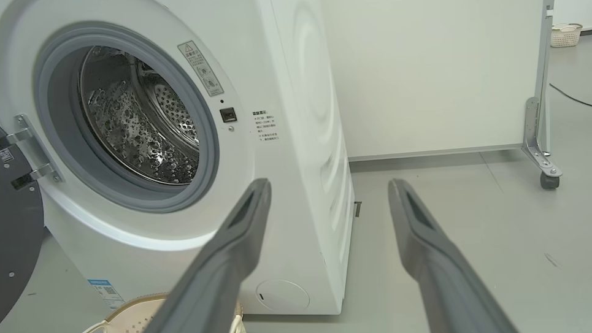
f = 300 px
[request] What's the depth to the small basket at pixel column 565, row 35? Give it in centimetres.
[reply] 224.7 centimetres
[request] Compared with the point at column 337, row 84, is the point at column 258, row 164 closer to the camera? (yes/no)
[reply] yes
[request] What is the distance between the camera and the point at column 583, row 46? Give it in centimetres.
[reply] 216.7 centimetres
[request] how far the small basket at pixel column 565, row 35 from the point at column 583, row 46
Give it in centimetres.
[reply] 16.0 centimetres
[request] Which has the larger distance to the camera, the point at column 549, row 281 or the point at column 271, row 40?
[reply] the point at column 549, row 281
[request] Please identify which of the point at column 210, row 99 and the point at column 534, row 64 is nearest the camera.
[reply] the point at column 210, row 99
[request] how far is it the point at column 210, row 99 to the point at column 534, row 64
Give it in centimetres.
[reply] 90.5 centimetres
